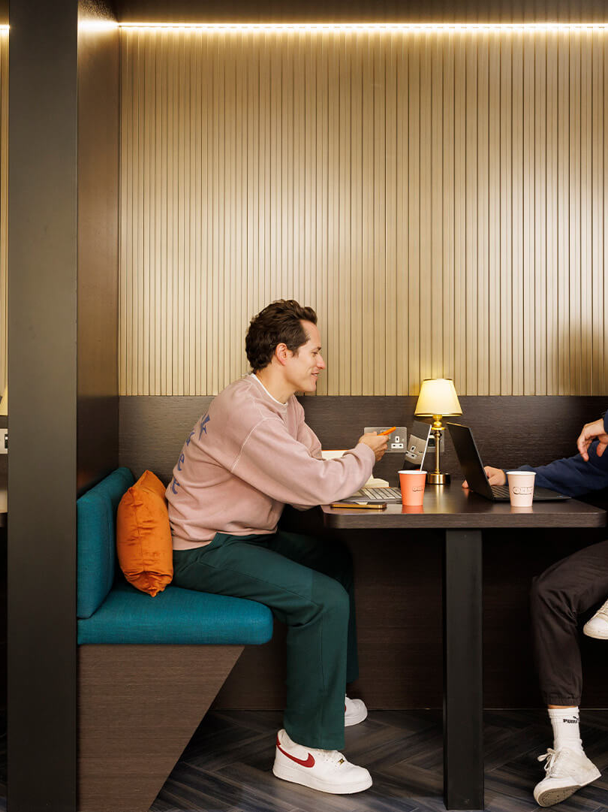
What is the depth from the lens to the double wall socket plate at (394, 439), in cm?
332.8
